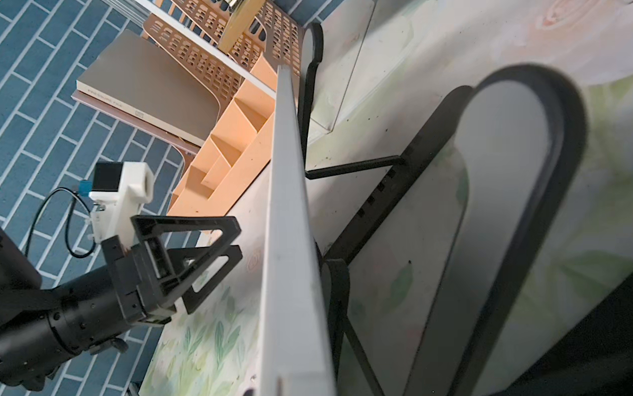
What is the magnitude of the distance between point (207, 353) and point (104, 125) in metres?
0.547

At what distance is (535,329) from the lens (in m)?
0.175

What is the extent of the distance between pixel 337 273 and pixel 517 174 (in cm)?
13.8

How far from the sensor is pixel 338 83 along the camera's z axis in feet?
1.563

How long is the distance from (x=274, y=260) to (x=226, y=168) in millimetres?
543

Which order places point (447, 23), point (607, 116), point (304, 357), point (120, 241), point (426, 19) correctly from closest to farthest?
point (304, 357), point (607, 116), point (120, 241), point (447, 23), point (426, 19)

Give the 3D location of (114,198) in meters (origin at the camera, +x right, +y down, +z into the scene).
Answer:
(-0.157, 0.000, 0.247)

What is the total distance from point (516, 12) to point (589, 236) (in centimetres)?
17.8

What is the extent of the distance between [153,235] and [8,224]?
555 millimetres

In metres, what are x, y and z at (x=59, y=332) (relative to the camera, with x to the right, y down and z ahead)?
(-0.197, 0.096, 0.235)

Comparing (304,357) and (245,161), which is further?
(245,161)

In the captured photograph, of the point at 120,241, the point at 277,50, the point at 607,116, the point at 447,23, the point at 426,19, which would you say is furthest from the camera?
the point at 277,50

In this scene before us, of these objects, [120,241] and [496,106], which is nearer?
[496,106]

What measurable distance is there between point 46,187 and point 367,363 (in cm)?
69.9

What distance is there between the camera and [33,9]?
2.147 ft

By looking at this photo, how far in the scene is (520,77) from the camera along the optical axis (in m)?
0.076

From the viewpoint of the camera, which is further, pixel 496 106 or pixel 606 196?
pixel 606 196

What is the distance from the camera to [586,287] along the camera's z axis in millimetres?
168

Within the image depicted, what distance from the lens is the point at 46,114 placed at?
0.638 metres

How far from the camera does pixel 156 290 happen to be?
0.232 meters

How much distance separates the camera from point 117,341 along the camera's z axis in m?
0.267

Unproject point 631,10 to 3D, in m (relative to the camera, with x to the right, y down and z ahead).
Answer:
(0.173, -0.097, 0.211)

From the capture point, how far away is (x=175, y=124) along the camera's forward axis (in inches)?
22.97
